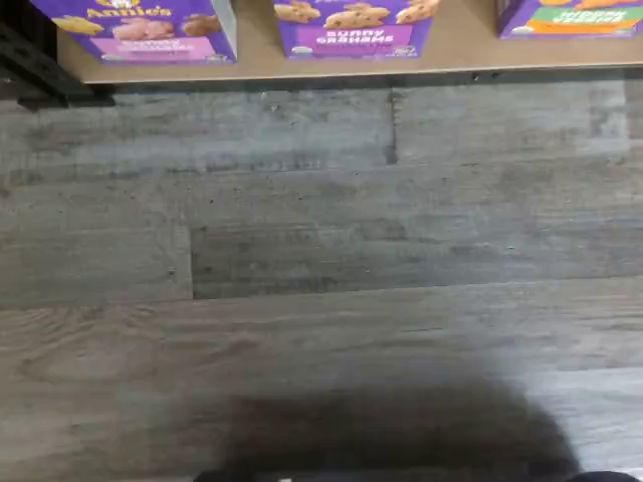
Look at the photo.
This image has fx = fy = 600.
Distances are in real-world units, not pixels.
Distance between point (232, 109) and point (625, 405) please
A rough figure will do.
about 55 cm
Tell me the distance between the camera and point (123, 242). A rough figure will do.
about 69 cm
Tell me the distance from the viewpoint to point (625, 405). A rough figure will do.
about 67 cm
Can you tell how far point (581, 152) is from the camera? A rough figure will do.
about 69 cm
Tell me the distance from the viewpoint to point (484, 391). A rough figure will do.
about 67 cm
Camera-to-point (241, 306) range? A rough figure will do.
about 68 cm
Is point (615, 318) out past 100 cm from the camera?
no
